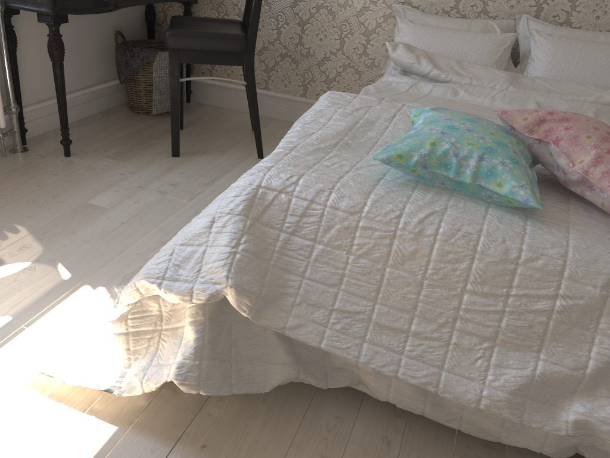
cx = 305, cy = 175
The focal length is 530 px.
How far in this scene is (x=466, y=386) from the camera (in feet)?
3.36

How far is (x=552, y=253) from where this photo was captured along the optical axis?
1021mm

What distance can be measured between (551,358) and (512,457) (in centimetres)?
32

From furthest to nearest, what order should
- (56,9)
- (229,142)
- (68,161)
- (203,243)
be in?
(229,142) > (68,161) > (56,9) > (203,243)

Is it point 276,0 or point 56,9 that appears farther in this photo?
point 276,0

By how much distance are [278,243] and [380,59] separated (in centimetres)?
186

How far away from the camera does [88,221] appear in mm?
1900

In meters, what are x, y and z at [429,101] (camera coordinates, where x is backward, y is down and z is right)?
(-1.97, -0.28, 0.47)

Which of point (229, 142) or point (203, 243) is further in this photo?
point (229, 142)

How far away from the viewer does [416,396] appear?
1.13 meters

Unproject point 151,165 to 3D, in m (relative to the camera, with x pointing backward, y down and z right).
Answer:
(-2.38, -0.05, -0.70)

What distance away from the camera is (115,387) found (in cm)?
116

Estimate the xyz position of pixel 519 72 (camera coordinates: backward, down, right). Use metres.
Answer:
(-2.38, -0.47, 0.97)

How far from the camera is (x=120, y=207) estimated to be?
79.1 inches

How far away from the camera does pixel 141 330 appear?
121cm

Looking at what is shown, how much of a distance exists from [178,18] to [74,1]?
55 centimetres

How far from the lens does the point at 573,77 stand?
217cm

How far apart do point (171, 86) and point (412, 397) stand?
170 centimetres

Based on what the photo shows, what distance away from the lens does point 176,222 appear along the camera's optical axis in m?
1.95

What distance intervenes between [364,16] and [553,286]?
203cm

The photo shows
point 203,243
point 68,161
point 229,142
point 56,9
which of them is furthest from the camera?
point 229,142

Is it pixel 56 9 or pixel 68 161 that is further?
pixel 68 161

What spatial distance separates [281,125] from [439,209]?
1.98 metres
